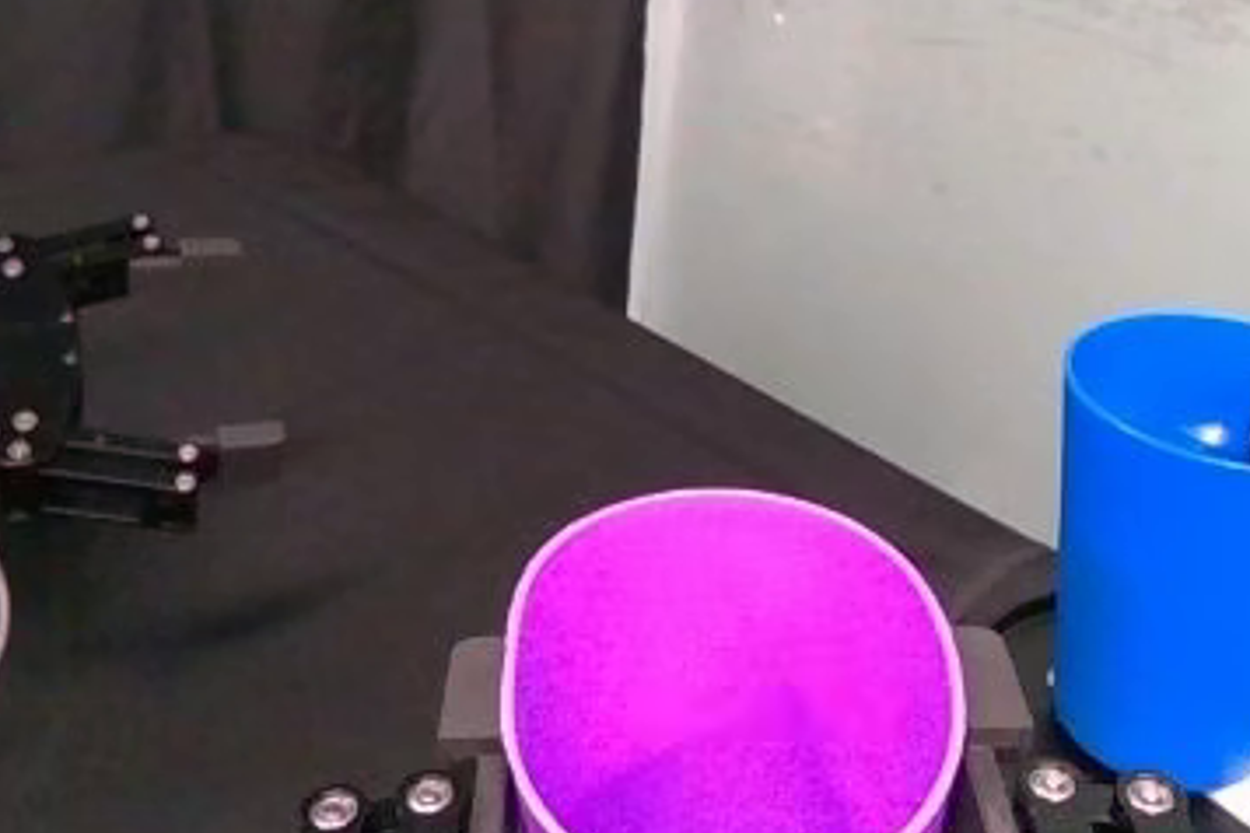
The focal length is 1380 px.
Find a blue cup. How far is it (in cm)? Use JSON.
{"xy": [1206, 554], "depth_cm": 24.3}
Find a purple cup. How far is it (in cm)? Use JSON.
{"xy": [702, 642], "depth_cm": 16.7}
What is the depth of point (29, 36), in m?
0.803
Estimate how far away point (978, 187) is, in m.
0.856
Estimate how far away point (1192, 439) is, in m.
0.294
